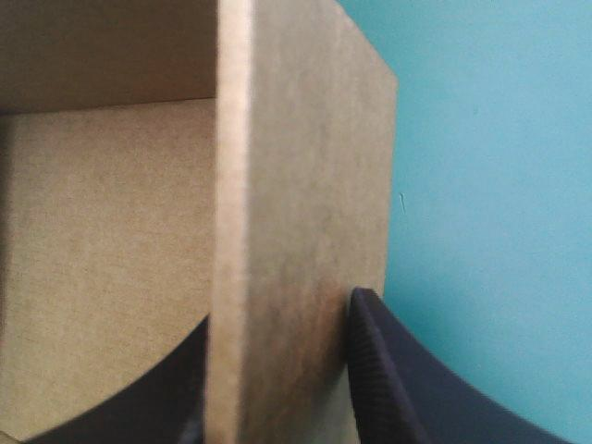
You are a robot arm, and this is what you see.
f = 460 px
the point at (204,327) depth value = 0.095 meters
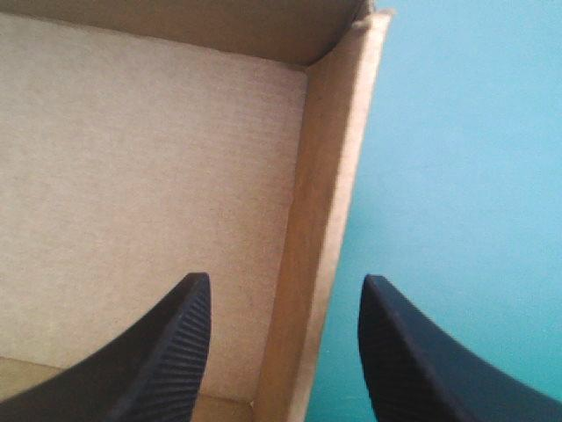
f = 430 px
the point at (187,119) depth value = 0.169 meters
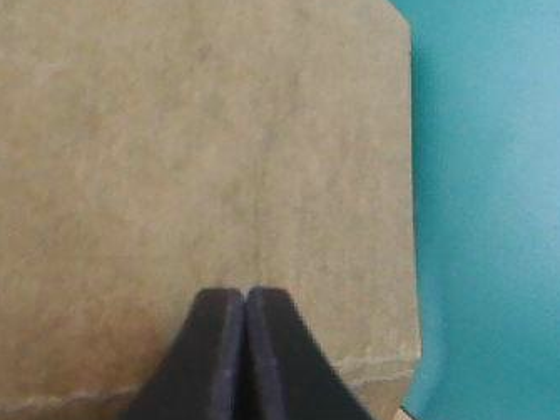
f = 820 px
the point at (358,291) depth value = 0.203 meters
